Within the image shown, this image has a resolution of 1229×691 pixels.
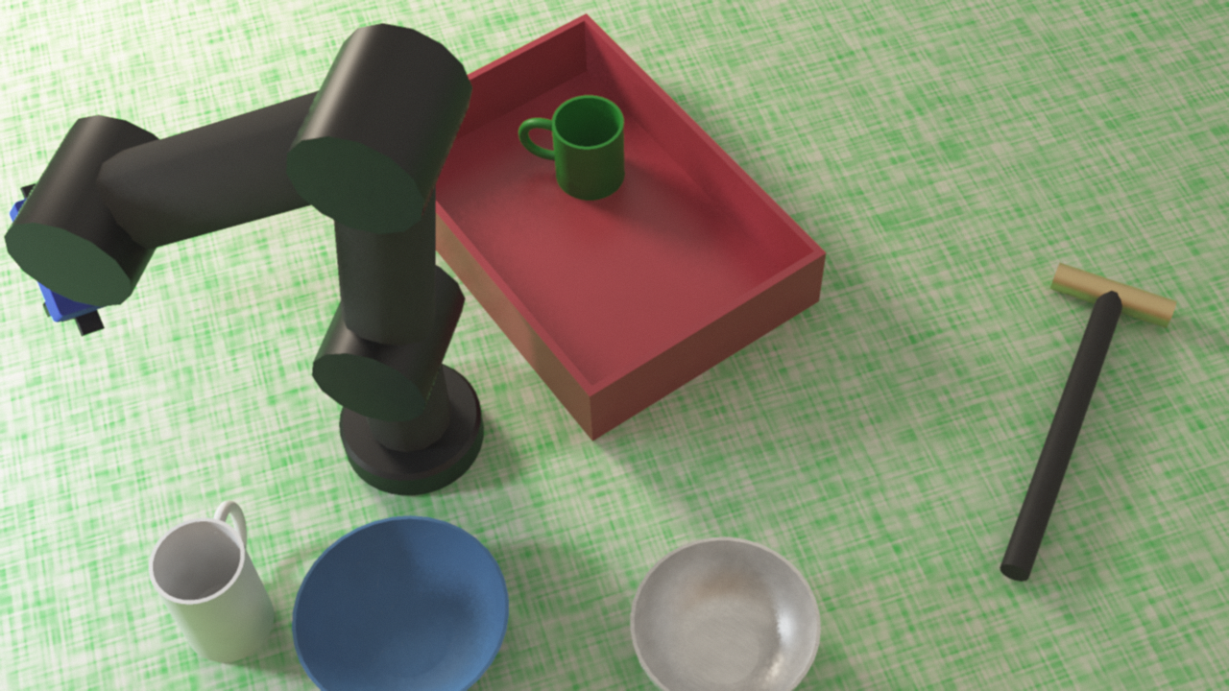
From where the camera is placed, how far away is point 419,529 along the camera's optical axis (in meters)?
1.300

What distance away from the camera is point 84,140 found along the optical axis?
111.9cm

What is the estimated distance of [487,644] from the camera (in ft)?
4.124

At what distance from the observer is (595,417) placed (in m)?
1.363

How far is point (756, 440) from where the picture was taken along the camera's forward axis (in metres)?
1.388

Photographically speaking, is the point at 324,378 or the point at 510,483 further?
the point at 510,483

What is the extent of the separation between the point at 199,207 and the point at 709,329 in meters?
0.483

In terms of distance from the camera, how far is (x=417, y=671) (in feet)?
4.162

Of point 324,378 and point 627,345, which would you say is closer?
point 324,378

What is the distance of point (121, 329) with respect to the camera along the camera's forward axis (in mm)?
1471

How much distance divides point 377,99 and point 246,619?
18.48 inches

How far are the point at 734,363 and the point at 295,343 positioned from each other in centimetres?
40.9

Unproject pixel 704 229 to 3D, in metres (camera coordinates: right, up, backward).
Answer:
(0.087, 0.112, -1.518)

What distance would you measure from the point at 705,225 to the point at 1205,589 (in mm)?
561

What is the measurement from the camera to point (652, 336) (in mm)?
1450

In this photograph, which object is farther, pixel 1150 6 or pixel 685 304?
pixel 1150 6

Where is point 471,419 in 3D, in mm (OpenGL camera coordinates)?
(-125, -65, -1365)
